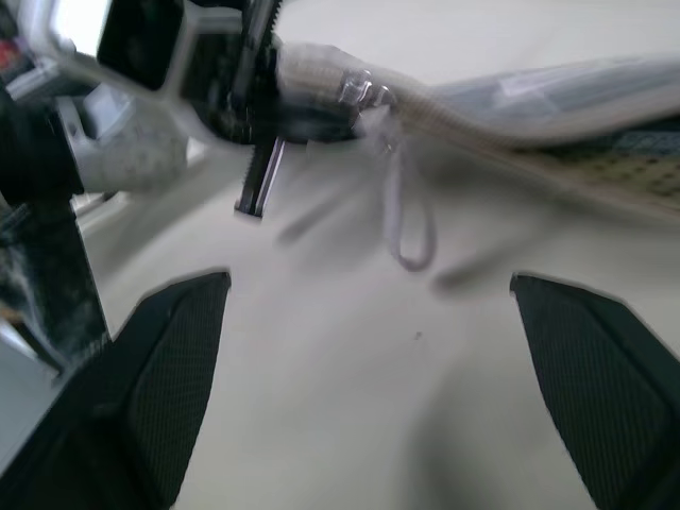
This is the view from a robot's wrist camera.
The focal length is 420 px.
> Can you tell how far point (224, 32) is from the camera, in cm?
16.0 cm or so.
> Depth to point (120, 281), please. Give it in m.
It's about 0.266 m away.
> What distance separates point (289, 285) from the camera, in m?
Maybe 0.197 m.
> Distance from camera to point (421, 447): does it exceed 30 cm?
no
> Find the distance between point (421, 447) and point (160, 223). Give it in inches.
roughly 9.5 in
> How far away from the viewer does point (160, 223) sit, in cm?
Roughly 29.7 cm.
